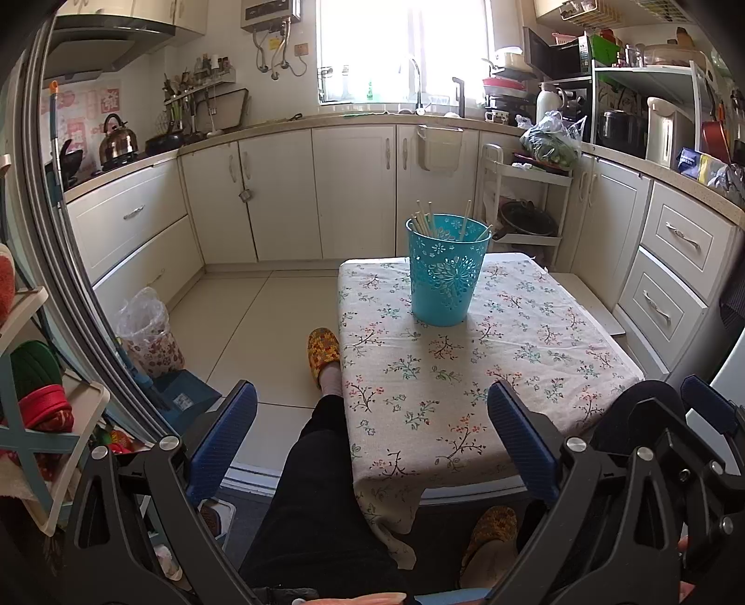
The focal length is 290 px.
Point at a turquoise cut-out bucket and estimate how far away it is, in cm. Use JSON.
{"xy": [446, 265], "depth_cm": 40.4}
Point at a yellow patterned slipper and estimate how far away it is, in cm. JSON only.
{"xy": [324, 349], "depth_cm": 86.0}
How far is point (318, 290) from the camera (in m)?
1.36
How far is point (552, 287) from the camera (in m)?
0.57
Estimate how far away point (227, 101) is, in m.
1.32
